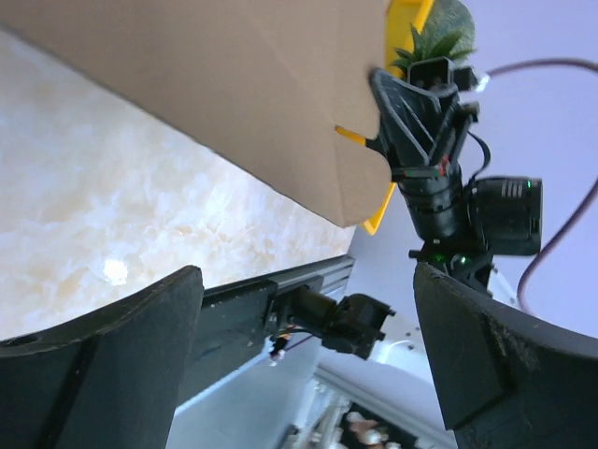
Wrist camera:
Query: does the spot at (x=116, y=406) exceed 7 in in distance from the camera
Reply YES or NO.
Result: NO.
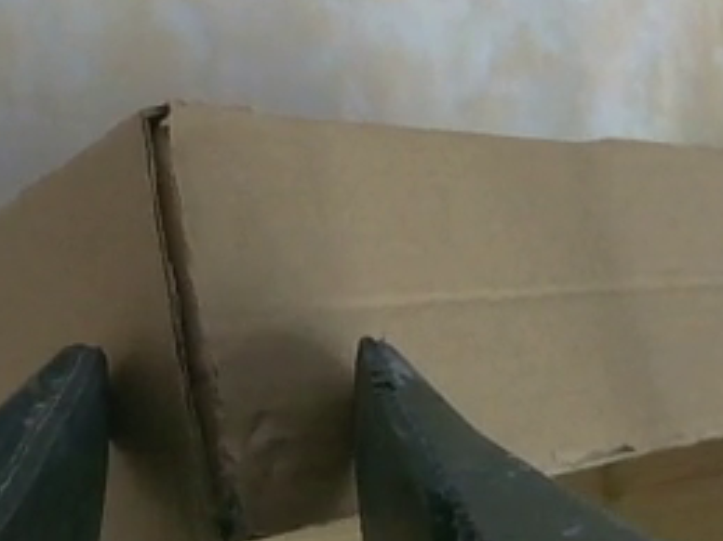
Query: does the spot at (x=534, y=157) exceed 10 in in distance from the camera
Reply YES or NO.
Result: NO.
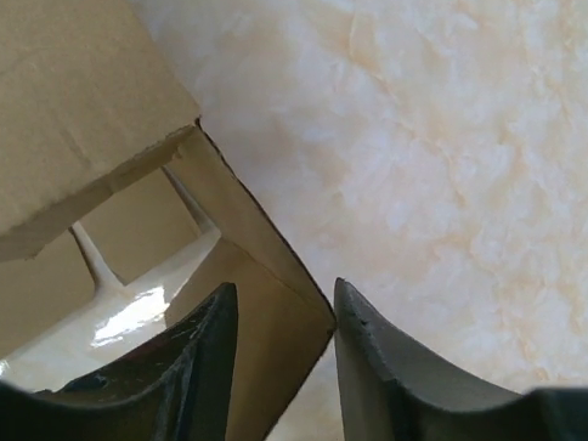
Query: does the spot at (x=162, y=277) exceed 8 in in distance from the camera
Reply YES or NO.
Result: YES.
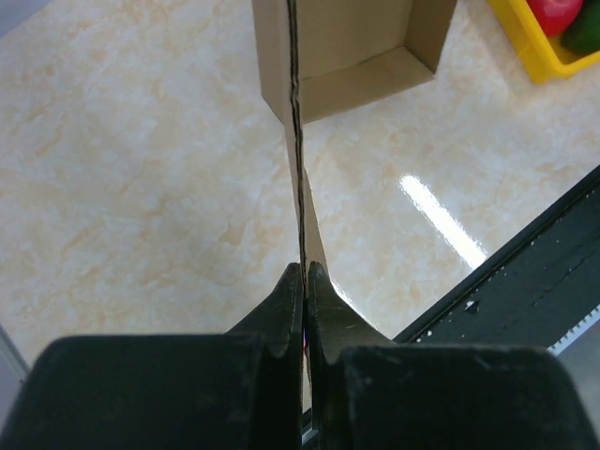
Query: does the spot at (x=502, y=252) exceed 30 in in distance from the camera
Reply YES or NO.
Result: NO.
